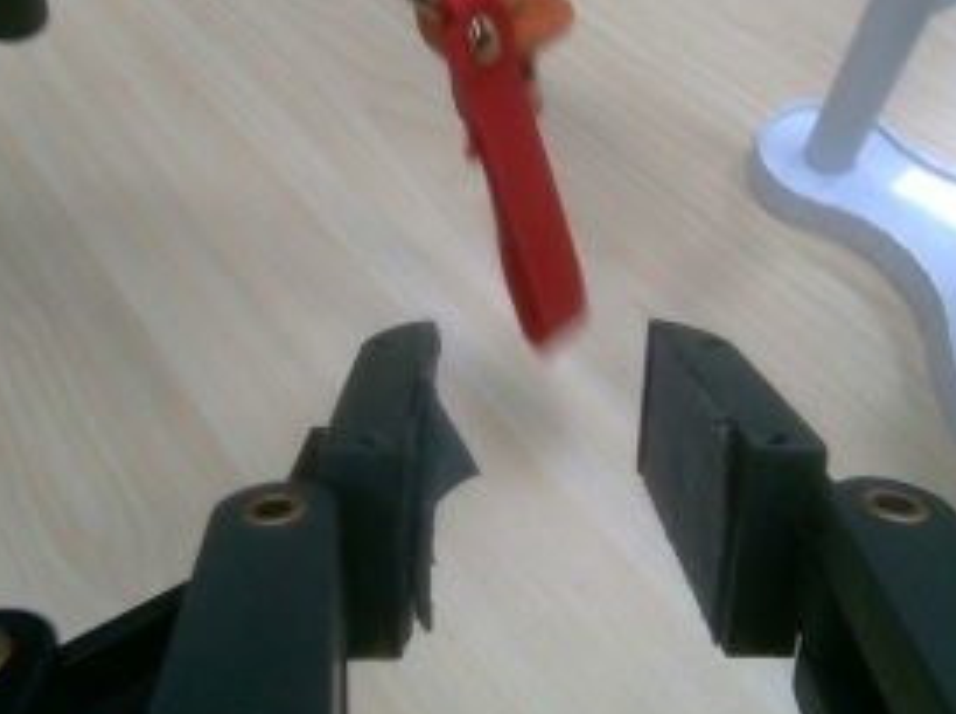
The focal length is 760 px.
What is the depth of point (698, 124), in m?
0.334
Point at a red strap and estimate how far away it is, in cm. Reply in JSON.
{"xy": [537, 250], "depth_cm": 19.2}
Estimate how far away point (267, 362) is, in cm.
27.9
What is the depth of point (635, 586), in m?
0.232
